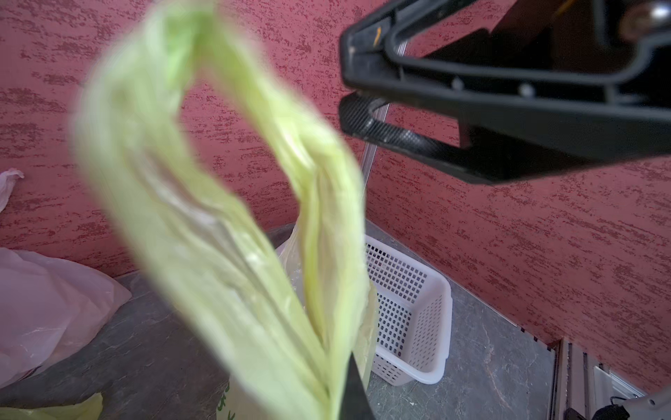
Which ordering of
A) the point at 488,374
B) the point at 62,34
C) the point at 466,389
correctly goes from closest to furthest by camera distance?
the point at 62,34, the point at 466,389, the point at 488,374

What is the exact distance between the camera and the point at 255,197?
64.9 cm

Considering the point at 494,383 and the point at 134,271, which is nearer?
the point at 494,383

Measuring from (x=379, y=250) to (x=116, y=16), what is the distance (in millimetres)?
614

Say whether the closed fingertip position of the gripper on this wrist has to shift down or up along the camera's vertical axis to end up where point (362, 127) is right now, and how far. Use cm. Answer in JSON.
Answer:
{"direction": "up", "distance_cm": 8.3}

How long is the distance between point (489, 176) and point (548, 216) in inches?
26.60

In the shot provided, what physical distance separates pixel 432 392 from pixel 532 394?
22.3 cm

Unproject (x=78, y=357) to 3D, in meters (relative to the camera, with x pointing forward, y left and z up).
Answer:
(0.359, 0.389, -0.214)

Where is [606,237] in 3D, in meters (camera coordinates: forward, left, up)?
(0.528, -0.615, -0.061)

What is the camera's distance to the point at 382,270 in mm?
608

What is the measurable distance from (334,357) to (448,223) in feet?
2.581

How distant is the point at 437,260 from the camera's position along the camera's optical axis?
81.7cm

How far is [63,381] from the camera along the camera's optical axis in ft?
1.094

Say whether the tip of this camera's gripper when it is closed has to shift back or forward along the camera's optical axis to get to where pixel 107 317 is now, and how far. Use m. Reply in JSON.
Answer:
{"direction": "forward", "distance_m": 0.271}

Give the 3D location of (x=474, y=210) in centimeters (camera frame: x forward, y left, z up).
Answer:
(70.8, -42.4, -0.5)

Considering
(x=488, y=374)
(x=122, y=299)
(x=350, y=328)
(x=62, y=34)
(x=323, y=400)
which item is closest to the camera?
(x=323, y=400)

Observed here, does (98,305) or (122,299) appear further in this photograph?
(122,299)

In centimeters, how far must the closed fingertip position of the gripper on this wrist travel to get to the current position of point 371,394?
40.5

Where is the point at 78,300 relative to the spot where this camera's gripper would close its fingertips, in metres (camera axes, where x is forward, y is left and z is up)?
(0.216, 0.338, -0.064)

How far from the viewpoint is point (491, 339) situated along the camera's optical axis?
563mm

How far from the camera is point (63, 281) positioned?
323 millimetres

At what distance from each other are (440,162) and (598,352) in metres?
0.835

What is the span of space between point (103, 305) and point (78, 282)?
2.02 inches

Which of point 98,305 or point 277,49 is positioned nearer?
point 98,305

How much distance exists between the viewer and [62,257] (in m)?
0.424

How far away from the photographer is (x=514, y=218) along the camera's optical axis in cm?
64.0

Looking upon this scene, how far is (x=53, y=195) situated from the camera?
377 millimetres
